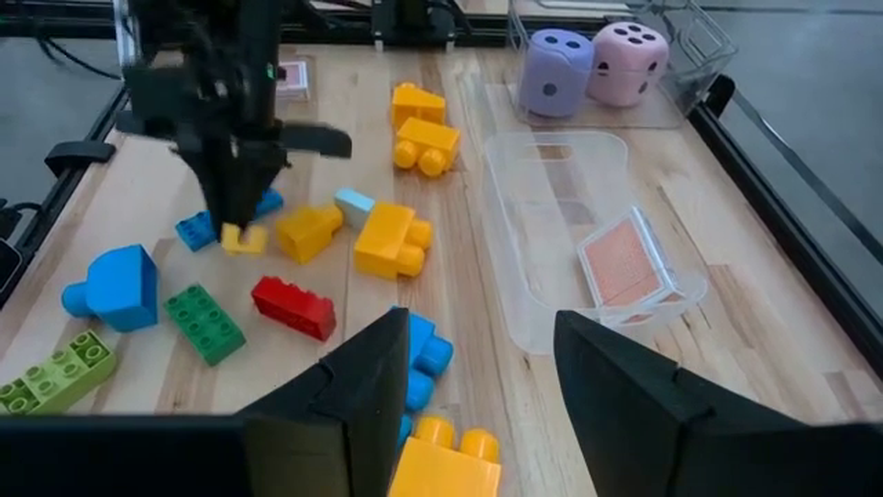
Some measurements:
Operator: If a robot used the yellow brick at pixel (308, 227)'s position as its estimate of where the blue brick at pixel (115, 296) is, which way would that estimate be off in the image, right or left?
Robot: Right
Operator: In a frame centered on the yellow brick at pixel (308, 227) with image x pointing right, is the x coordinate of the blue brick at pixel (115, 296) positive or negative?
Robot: Negative
